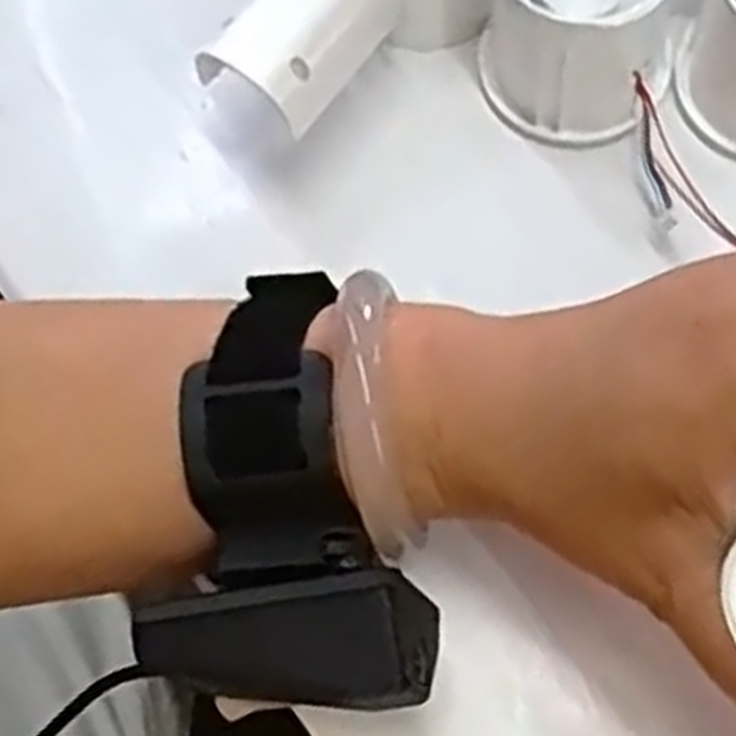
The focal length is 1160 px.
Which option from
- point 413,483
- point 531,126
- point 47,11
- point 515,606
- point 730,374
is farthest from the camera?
point 47,11

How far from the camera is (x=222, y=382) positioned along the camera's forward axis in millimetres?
273

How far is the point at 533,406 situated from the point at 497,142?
139 millimetres

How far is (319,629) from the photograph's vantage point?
265 millimetres

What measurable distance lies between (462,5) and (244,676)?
8.37 inches

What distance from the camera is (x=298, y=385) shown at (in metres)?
0.27

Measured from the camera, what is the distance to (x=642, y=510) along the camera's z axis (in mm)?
231

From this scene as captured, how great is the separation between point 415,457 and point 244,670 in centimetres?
6.9

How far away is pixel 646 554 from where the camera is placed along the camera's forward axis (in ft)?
0.77

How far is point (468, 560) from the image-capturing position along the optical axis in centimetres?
30.3

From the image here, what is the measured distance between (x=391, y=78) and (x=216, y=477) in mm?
165

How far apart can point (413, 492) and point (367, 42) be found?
0.485 feet

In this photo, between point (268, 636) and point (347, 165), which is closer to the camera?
point (268, 636)

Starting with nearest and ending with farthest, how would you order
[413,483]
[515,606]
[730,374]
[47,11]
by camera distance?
[730,374], [413,483], [515,606], [47,11]

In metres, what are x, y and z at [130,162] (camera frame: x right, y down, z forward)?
(-0.071, -0.061, 0.371)

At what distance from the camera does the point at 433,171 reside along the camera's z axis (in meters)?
0.36

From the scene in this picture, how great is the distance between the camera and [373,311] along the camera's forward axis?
0.28m

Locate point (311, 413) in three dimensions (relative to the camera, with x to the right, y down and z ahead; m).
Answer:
(-0.012, 0.011, 0.265)

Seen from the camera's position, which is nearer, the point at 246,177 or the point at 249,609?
the point at 249,609

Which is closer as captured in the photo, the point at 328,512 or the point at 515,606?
the point at 328,512

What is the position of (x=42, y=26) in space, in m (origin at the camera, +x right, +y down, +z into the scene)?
(-0.101, -0.106, 0.393)

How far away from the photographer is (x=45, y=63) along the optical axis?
1.273 feet

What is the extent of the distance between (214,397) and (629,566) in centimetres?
10.1
